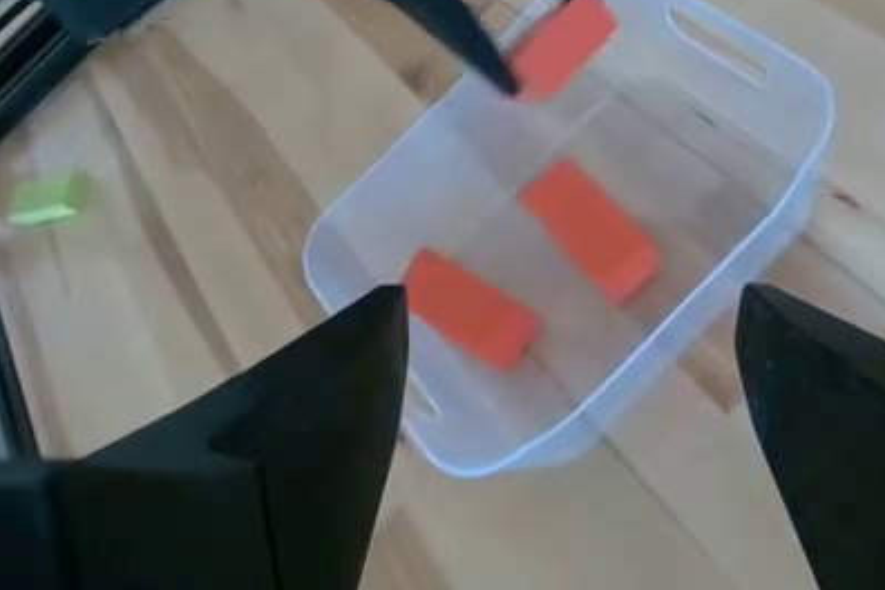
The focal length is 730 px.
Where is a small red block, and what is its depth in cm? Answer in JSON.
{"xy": [566, 41], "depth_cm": 20.0}
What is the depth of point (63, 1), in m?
0.150
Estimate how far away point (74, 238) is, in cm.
51.4
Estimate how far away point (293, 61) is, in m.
0.497
